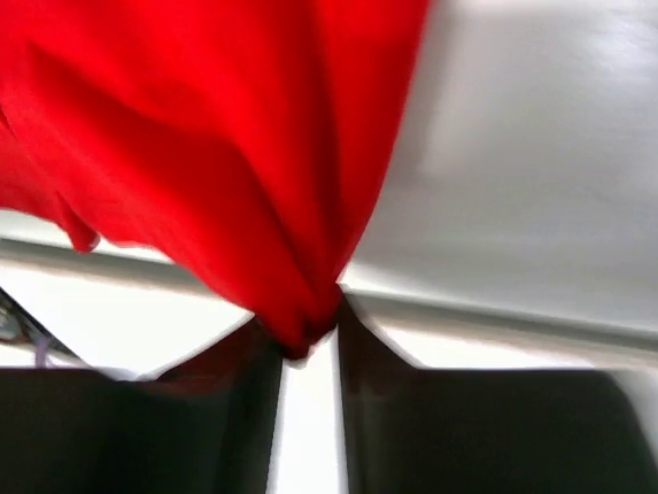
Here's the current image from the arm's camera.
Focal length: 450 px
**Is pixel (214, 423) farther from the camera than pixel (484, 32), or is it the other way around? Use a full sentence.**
Of pixel (214, 423) and pixel (484, 32), the one farther from the camera is pixel (484, 32).

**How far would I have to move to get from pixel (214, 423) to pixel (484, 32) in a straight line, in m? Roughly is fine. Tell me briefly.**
Pixel (214, 423) and pixel (484, 32) are 0.10m apart.

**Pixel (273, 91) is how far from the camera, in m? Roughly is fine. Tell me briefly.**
The depth at pixel (273, 91) is 0.11m.

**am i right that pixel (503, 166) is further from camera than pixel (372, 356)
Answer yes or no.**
yes

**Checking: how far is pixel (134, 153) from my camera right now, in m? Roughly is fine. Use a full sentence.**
From where the picture was taken, pixel (134, 153) is about 0.13m away.

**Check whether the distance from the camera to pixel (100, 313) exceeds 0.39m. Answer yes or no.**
no

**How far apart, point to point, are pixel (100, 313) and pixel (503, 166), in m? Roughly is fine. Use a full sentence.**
In the real scene, pixel (100, 313) and pixel (503, 166) are separated by 0.23m, point to point.

